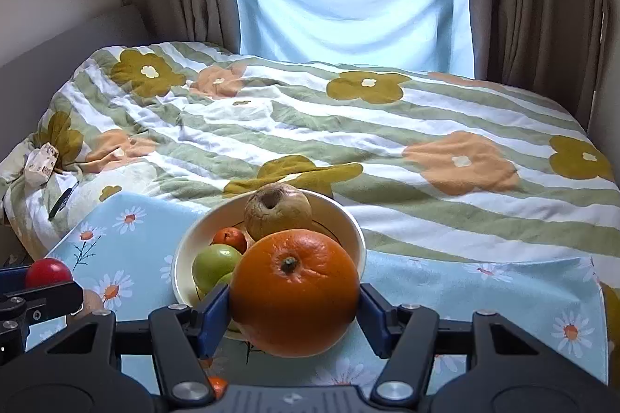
Q1. Which way does the light blue daisy-print cloth near x=119, y=252 travel if it's shoved inward, toward the photo's middle, left or right?
A1. right

Q2. Which side edge of the frame is the light blue daisy-print cloth near x=119, y=252 closest to: left or right?
A2. left

